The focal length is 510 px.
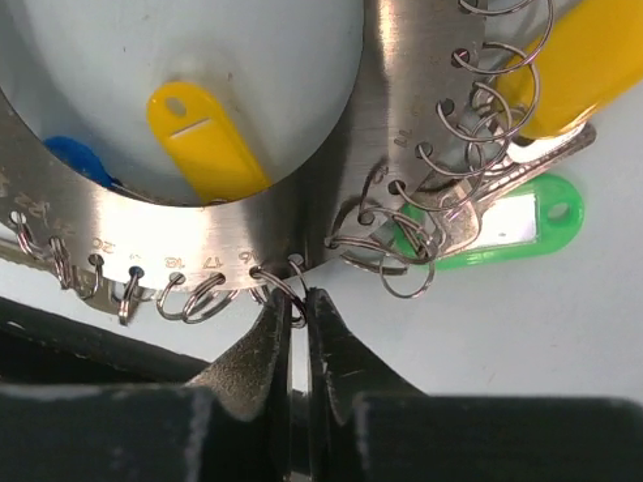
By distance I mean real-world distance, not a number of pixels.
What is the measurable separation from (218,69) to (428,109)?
5.4cm

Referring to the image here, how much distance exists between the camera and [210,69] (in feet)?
0.424

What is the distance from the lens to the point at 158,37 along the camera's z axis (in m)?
0.126

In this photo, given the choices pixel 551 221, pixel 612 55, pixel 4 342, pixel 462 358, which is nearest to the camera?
pixel 612 55

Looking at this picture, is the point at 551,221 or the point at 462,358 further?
the point at 462,358

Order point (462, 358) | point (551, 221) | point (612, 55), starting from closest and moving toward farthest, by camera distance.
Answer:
point (612, 55), point (551, 221), point (462, 358)

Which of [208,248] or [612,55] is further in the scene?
[208,248]

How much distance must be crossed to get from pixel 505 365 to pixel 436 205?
0.232 feet

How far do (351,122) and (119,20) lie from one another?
6.3 centimetres

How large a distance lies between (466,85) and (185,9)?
0.069m

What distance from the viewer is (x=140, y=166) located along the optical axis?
145mm

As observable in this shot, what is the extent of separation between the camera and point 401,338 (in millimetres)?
169

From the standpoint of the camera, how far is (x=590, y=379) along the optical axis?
0.560 ft

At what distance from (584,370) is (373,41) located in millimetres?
127

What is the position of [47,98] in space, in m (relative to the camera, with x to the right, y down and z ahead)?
(-0.075, -0.039, 0.137)

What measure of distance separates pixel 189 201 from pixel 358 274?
0.055 meters

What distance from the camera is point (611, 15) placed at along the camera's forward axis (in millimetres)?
112

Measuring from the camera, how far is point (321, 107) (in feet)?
0.431

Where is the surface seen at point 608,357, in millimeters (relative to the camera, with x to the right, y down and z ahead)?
(92, 37, 165)

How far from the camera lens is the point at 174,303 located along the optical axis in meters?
0.166

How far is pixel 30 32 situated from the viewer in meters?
0.128

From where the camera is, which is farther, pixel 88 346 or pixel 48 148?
pixel 88 346

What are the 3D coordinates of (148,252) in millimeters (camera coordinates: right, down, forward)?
(-50, 3, 145)
